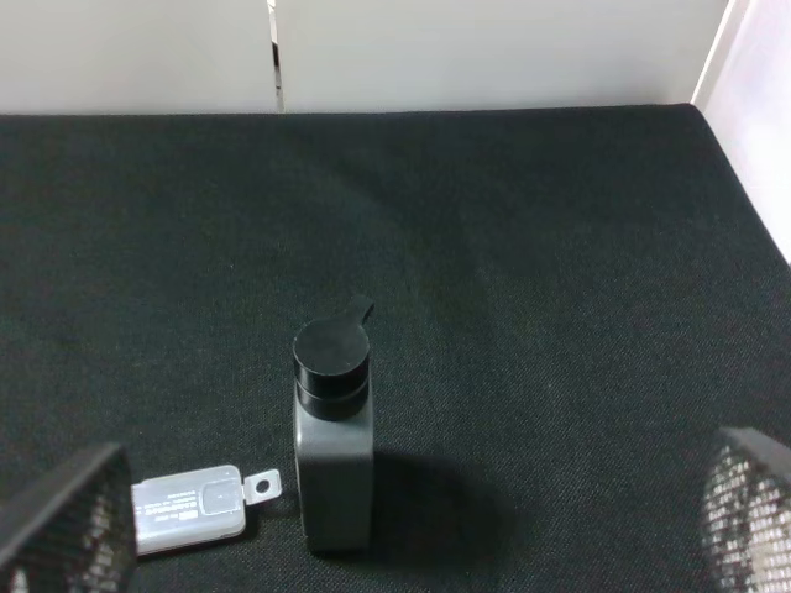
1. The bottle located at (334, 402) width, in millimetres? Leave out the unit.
33
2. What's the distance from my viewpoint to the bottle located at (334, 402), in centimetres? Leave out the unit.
30.3
